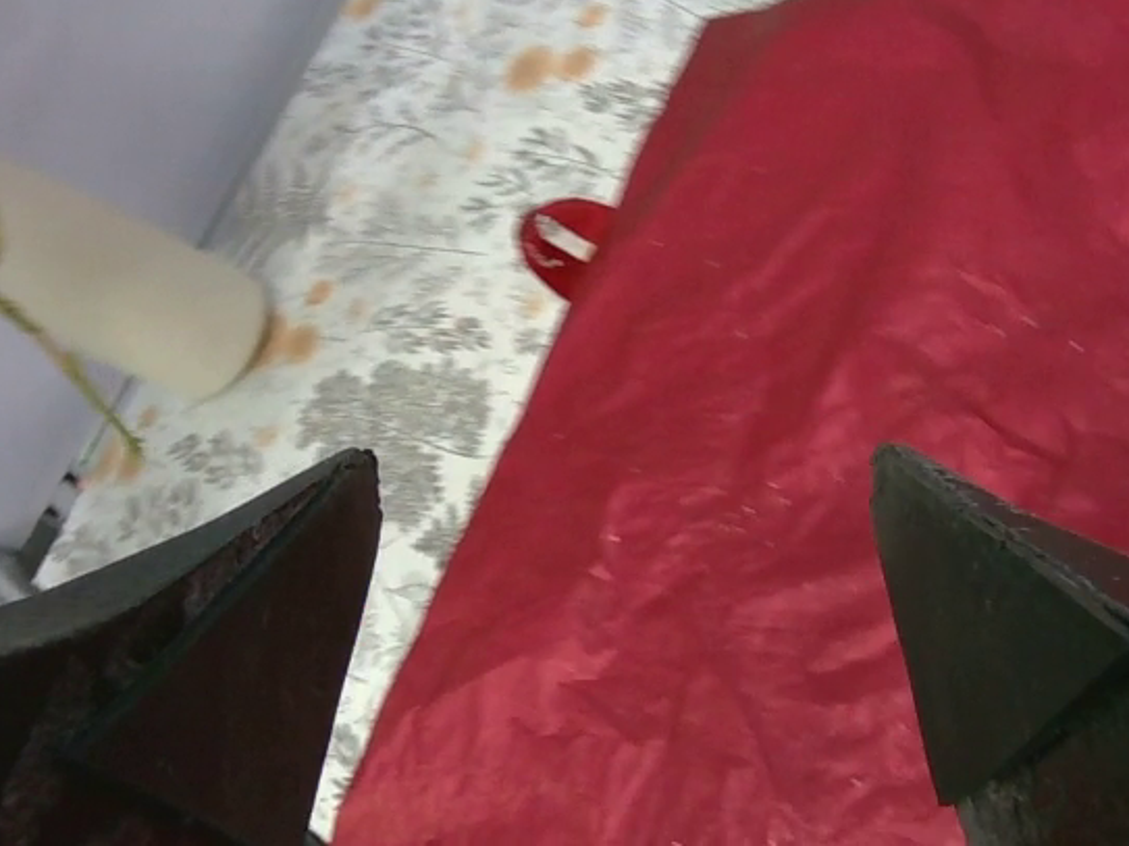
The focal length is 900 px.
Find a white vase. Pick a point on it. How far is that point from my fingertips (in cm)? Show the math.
Where the fingertips would meet: pixel (623, 467), depth ≈ 14.9 cm
White vase: pixel (144, 304), depth ≈ 55.9 cm
Ahead = object depth − fingertip depth = 55.9 − 14.9 = 41.0 cm
Right of the fingertips ≈ -30.2 cm
Down from the fingertips ≈ -5.1 cm
Distance = √(ahead² + right² + down²) = √(41.0² + (-30.2)² + (-5.1)²) = 51.2 cm
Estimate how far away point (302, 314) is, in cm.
62.2
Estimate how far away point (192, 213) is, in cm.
77.3
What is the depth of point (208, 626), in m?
0.089
